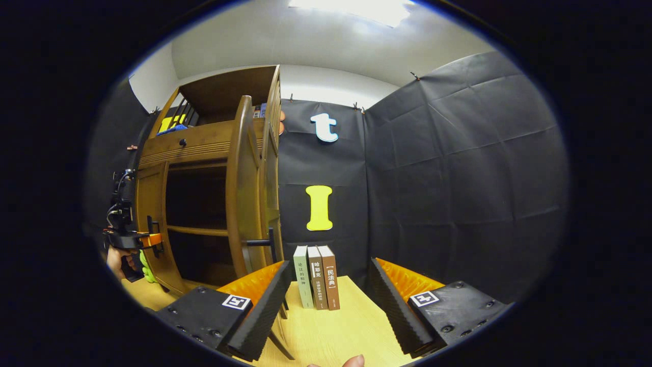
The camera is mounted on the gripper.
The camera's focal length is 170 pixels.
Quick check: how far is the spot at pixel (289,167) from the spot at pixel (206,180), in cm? My estimate is 53.0 cm.
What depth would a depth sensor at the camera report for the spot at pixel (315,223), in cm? The camera is 101.5 cm from the spot at pixel (315,223).
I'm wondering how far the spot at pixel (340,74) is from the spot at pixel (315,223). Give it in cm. Estimated: 200.2 cm.
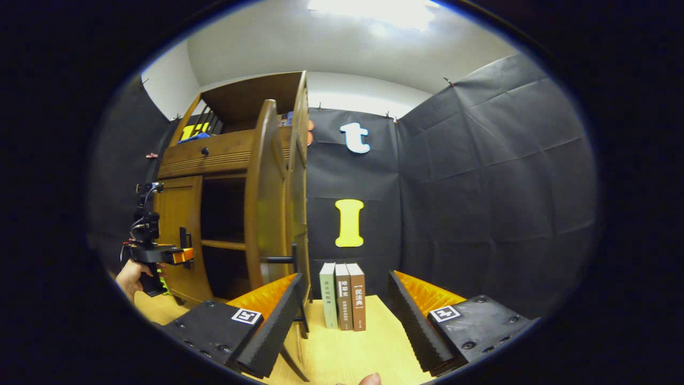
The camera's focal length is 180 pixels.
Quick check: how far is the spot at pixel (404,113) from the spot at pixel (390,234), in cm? My estimate is 123.0 cm.
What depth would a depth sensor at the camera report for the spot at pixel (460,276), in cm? The camera is 58.7 cm from the spot at pixel (460,276).
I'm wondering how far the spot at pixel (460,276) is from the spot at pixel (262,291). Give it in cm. Estimated: 85.8 cm.
